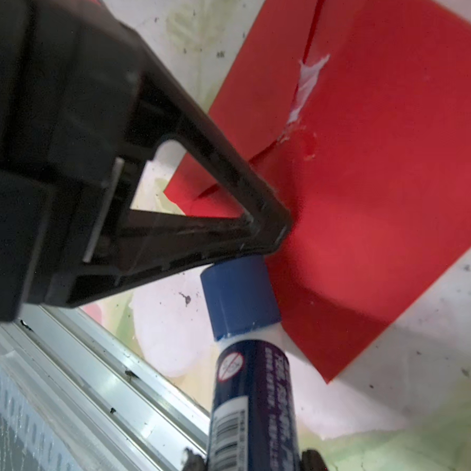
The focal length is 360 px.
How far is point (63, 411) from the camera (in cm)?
23.8
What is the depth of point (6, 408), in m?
0.286
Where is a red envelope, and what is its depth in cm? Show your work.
Position in the image: (399, 147)
Edge pixels: (254, 23), (469, 246)
Size in the image = sqrt((469 - 254)^2 + (246 - 23)^2) = 310 px
True size ≈ 10.8 cm
Depth = focal length * true size / size in the image = 360 * 10.8 / 310 = 12.5 cm
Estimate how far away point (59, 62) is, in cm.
4.9
